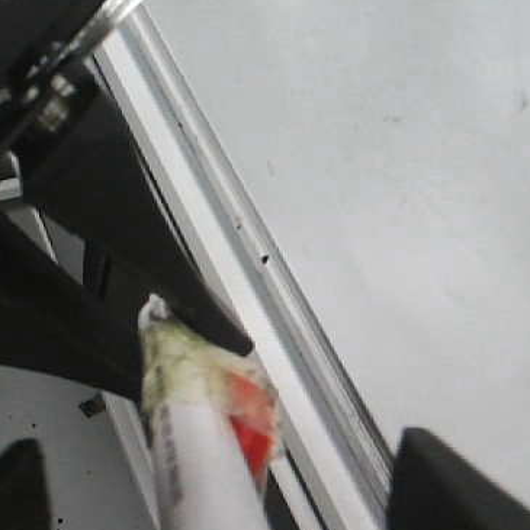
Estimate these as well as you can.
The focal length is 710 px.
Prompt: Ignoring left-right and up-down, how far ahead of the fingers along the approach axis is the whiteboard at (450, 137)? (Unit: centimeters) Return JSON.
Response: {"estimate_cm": 9}

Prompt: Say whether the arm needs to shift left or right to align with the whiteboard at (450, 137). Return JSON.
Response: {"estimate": "right"}

